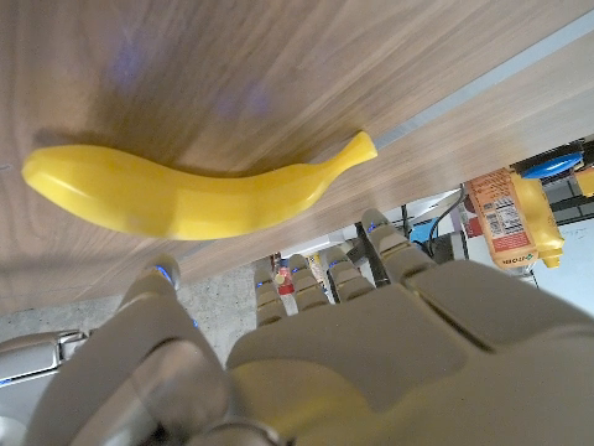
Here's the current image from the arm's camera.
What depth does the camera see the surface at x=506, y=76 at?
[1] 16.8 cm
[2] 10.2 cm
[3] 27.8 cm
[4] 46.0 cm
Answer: [1] 16.8 cm
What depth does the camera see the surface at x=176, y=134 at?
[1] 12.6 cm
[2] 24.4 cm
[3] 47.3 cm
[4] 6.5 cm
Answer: [1] 12.6 cm
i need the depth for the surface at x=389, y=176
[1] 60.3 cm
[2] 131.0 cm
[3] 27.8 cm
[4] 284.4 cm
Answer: [3] 27.8 cm
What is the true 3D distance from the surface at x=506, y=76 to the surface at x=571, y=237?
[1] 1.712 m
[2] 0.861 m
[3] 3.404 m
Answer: [1] 1.712 m
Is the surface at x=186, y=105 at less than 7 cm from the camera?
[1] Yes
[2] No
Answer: [2] No
